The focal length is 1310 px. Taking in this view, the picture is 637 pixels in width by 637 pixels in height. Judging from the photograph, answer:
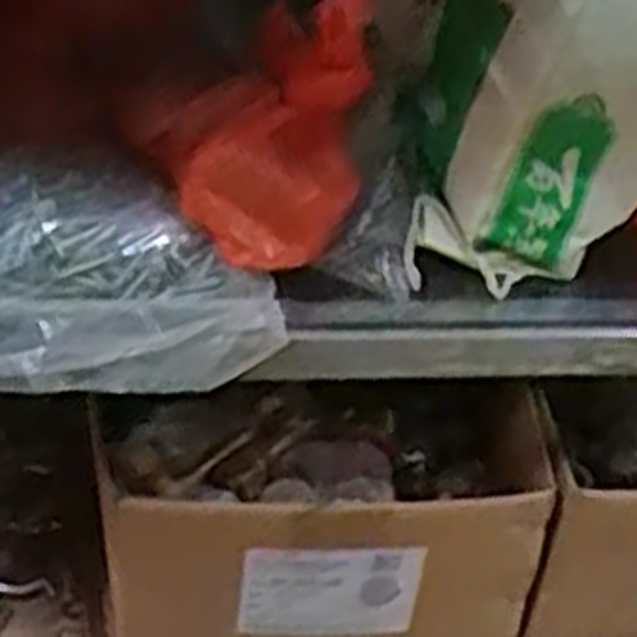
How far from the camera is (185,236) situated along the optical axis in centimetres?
54.5

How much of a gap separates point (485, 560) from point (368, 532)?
63mm

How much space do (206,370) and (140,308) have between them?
0.124 ft

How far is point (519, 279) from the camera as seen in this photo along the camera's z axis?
59.0cm

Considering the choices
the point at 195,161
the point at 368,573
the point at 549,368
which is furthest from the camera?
the point at 368,573

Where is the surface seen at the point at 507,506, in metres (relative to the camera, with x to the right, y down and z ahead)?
(0.091, 0.090, 0.627)

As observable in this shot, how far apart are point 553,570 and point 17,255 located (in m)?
0.333

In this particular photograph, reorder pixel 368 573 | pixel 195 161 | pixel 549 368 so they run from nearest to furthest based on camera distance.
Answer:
1. pixel 195 161
2. pixel 549 368
3. pixel 368 573

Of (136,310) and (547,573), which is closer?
(136,310)

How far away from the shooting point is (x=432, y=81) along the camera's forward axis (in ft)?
1.913

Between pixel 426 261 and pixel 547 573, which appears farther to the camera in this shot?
pixel 547 573

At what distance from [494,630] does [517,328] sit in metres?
0.195

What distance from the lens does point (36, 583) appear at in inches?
27.62

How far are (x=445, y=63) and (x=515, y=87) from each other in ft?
0.124

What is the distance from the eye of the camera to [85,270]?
524mm

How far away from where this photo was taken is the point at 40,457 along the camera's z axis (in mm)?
733

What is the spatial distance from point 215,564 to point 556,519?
6.77 inches

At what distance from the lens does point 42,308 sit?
0.518 metres

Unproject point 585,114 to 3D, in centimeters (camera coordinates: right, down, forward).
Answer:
(10.9, -8.3, 54.8)

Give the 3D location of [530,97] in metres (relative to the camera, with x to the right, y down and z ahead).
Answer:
(0.087, -0.091, 0.554)

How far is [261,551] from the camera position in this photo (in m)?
0.630

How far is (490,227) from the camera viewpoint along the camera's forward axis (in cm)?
57.4

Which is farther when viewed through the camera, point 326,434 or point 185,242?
point 326,434
